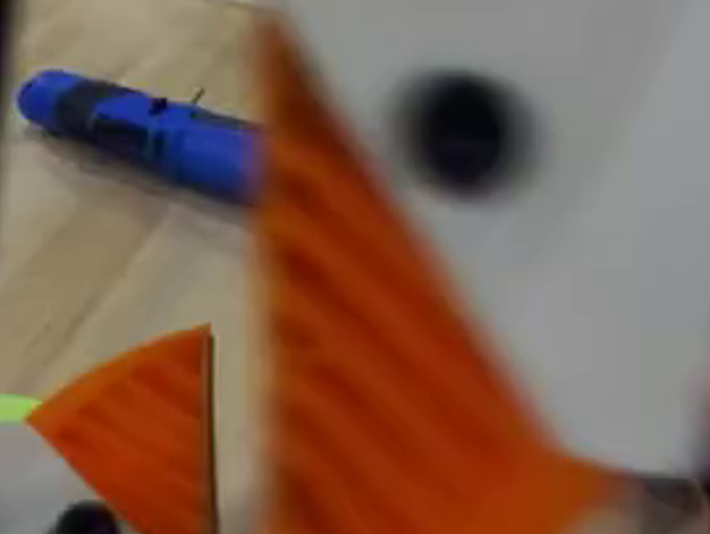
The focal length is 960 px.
What depth would a depth sensor at the camera report for point <167, 434> (mm)? Roughly is fine. Format: JSON
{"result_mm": 115}

Is point <32, 215> more distant from the camera than 700 millimetres? Format: JSON
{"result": false}

How far are point <397, 122> and point <32, 215> from each other (mm)? Roughly is fine. Format: JSON
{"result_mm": 489}

Point <315, 85> nearer to the lens than point <215, 236>? Format: JSON
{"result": true}

What distance is point <397, 122> from the camera at (mm)? Roughly is fine. Format: JSON
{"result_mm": 64}

Can you tell how far point <286, 263> is from the camera (mm)? Roughly is fine. Format: JSON
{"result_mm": 83}

What's the camera depth reading for point <505, 202> (mm)? Roughly is fine. Format: JSON
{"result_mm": 64}

How far does point <286, 263> sit from point <167, 434> (mm)? Roughly is fine. Format: JSON
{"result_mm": 42}

